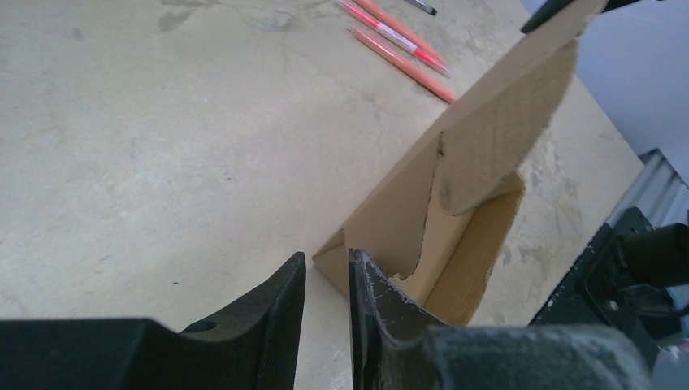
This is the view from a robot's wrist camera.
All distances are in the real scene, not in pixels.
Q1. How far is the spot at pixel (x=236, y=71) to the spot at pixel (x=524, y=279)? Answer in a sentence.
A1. The real-world distance between the spot at pixel (x=236, y=71) and the spot at pixel (x=524, y=279) is approximately 32 centimeters.

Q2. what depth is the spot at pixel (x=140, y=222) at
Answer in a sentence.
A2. Measured from the camera, the spot at pixel (x=140, y=222) is 21 centimeters away.

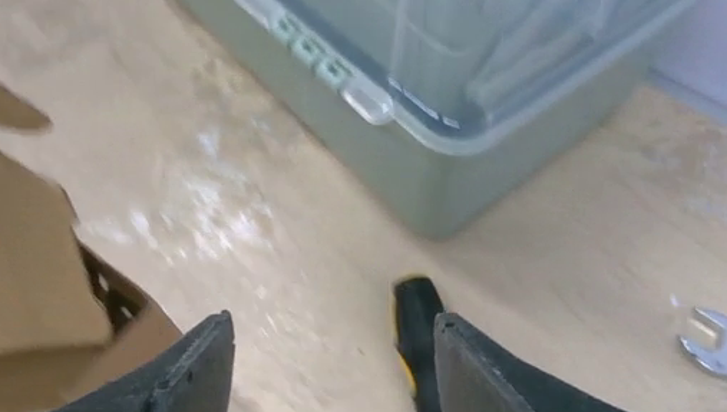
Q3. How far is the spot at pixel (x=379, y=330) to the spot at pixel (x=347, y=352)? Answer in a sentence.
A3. The real-world distance between the spot at pixel (x=379, y=330) and the spot at pixel (x=347, y=352) is approximately 2 centimeters.

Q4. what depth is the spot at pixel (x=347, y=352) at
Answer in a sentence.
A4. Measured from the camera, the spot at pixel (x=347, y=352) is 33 centimeters away.

